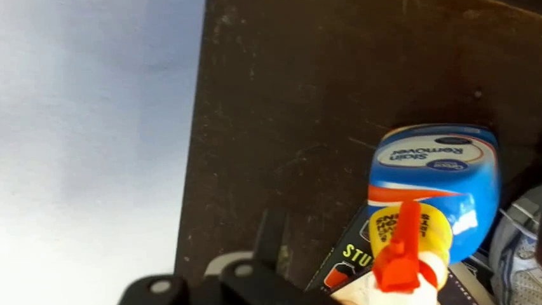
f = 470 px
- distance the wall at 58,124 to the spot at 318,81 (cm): 48.2
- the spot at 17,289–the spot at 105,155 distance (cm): 27.0
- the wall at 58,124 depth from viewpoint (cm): 78.6
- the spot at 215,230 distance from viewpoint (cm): 64.9
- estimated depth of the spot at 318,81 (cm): 49.3
